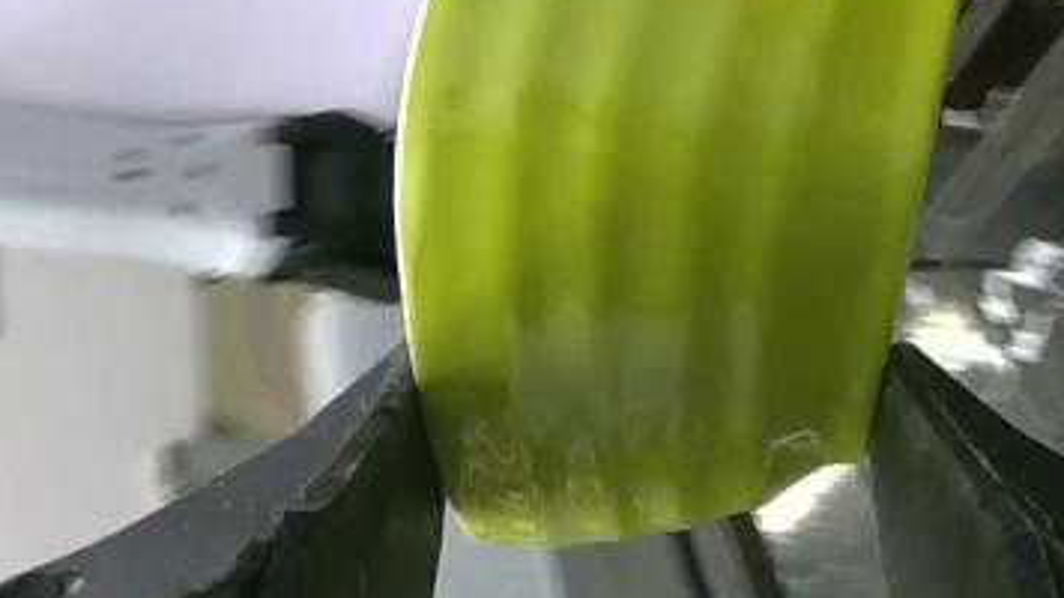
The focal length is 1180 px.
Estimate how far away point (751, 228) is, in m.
0.12
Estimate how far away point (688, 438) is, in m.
0.13
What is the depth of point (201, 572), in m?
0.08
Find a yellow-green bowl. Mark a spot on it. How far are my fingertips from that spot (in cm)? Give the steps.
Where the fingertips would meet: at (664, 366), depth ≈ 14.9 cm
Yellow-green bowl: at (676, 67), depth ≈ 11.1 cm
Forward = object depth − fingertip depth = 11.1 − 14.9 = -3.8 cm
Right of the fingertips ≈ 0.2 cm
Down from the fingertips ≈ -3.3 cm
Total distance = √(forward² + right² + down²) = √((-3.8)² + 0.2² + (-3.3)²) = 5.0 cm
